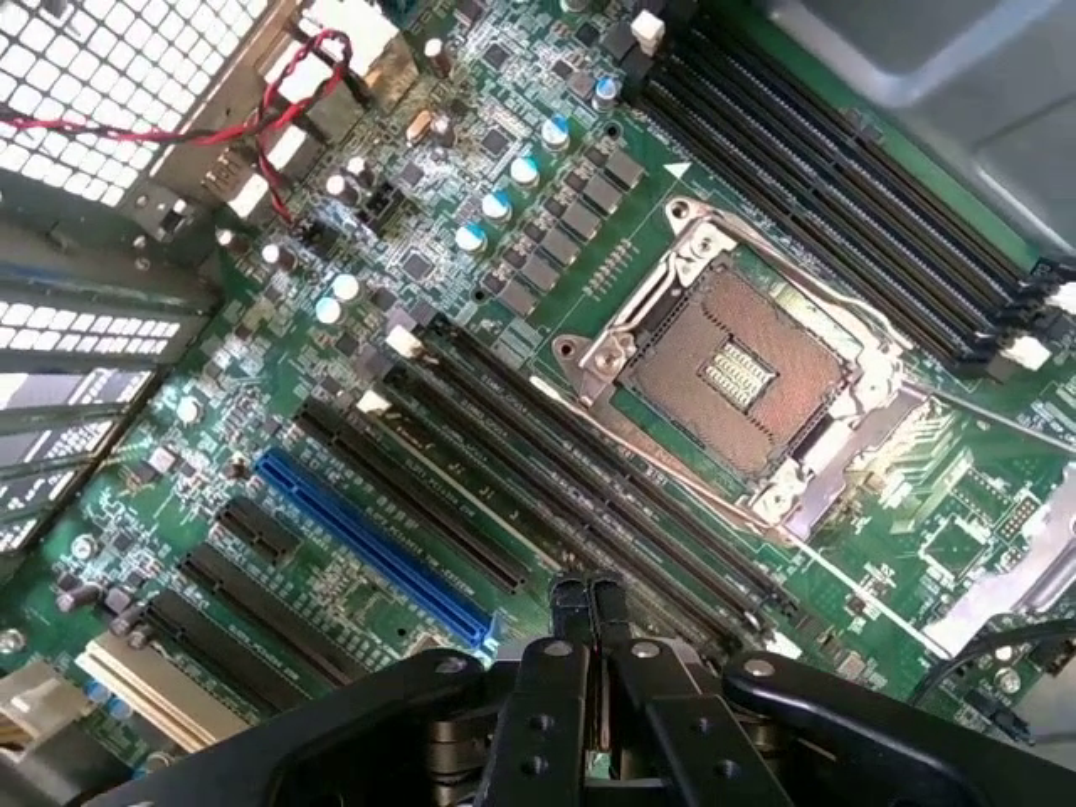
Wider than 1 inch? I mean the empty processor socket.
Answer:
yep
